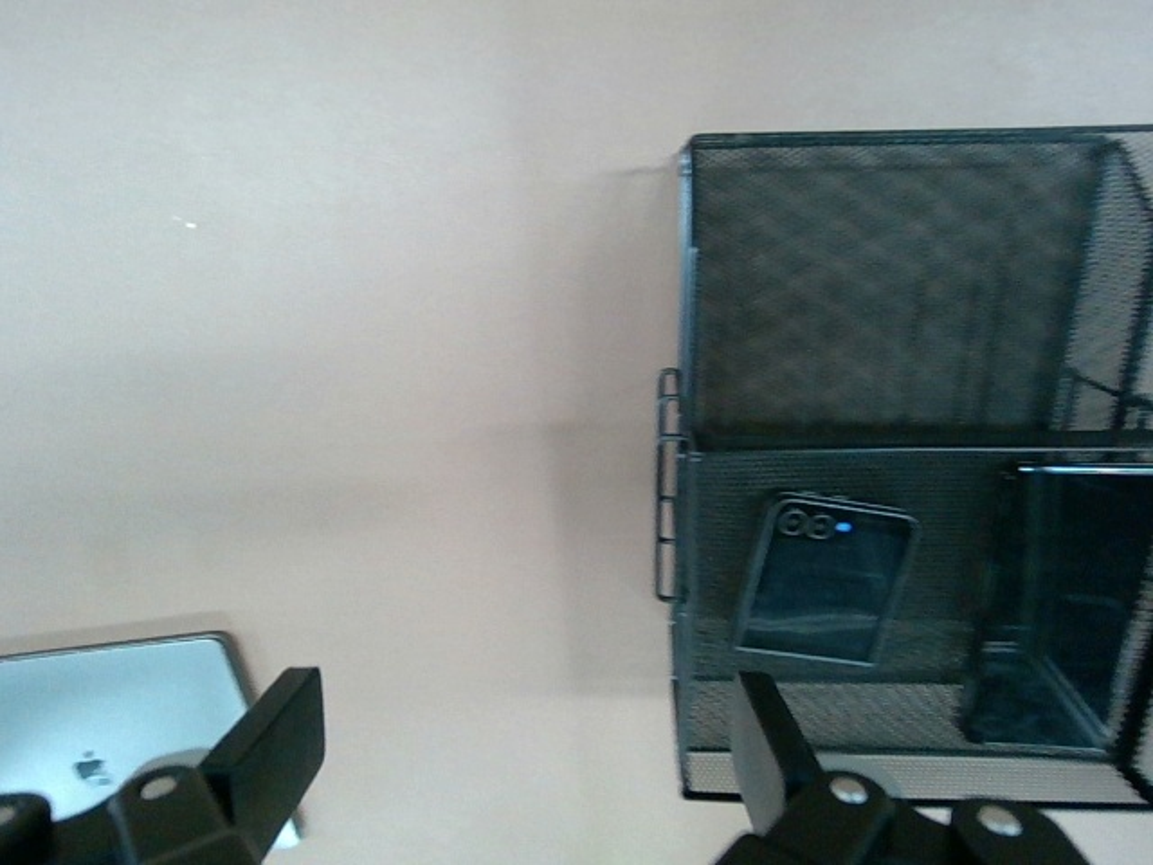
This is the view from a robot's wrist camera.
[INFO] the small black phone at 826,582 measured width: 77mm
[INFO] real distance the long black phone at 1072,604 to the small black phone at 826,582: 123mm
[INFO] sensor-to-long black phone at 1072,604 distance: 341mm
